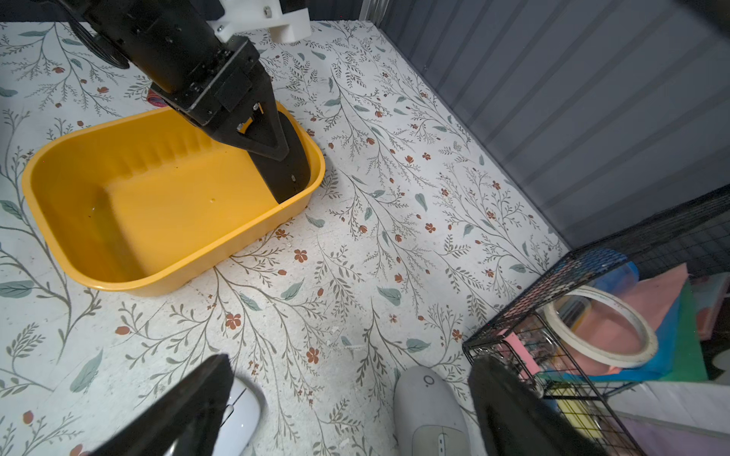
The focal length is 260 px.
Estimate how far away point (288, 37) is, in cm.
22.3
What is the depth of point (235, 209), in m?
0.309
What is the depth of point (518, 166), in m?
0.520
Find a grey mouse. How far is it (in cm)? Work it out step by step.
Location: (432, 433)
Opposite edges: (394, 413), (461, 410)
Size in the image = √((461 − 394)² + (413 − 410)²) = 67 px
Actual size ≈ 6.5 cm
Depth = focal length × actual size / size in the image = 260 × 6.5 / 67 = 25.2 cm
